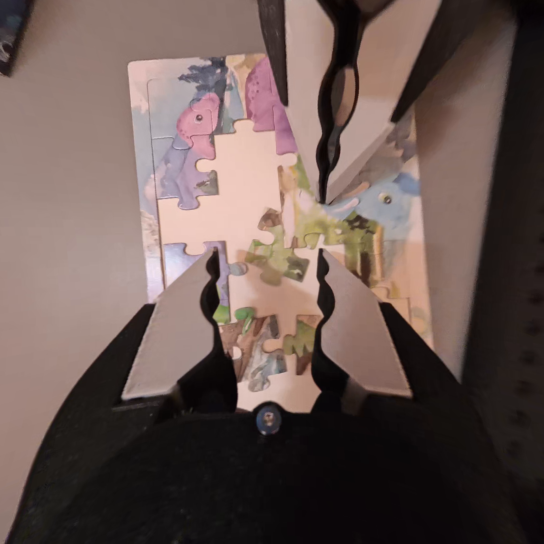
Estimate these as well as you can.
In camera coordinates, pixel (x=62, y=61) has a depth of 17.3 cm.
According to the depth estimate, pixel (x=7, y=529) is 17.5 cm from the camera.
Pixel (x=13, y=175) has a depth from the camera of 17.3 cm.
